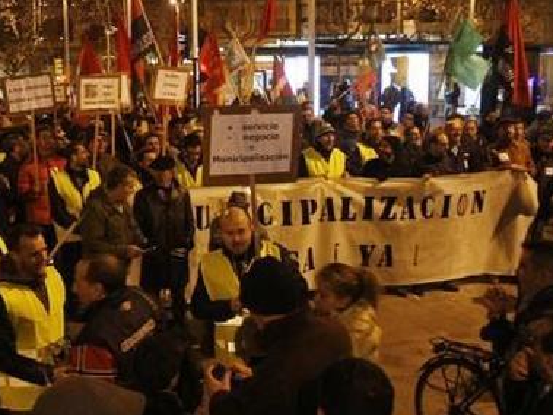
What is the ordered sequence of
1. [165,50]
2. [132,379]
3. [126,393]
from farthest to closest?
[165,50], [132,379], [126,393]

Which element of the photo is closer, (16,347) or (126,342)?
(126,342)

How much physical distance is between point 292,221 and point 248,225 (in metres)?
3.83

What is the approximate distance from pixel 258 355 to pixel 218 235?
6.09ft

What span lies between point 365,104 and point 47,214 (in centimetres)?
1444

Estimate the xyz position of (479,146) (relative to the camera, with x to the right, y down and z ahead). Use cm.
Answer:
(304, -91, 1339)

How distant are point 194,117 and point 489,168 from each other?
20.2 feet

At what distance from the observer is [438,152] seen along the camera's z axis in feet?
36.5

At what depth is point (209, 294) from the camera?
5.62 m

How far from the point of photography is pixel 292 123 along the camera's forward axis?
21.1ft

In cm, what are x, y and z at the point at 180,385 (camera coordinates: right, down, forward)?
(-45, 84, 398)

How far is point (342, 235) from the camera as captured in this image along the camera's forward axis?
977cm

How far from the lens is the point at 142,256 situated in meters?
8.12

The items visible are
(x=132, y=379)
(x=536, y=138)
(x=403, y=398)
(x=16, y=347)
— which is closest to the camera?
(x=132, y=379)

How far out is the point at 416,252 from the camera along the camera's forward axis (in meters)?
10.2

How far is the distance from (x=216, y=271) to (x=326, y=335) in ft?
7.21

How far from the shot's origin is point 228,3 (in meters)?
70.1

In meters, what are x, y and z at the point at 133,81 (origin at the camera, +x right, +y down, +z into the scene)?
(-2.76, -2.43, 16.35)

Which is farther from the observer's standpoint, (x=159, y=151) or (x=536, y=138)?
(x=536, y=138)

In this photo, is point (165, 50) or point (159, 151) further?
point (165, 50)

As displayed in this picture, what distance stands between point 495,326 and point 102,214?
373 cm

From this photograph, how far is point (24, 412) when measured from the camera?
440 centimetres

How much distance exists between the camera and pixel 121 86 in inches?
498
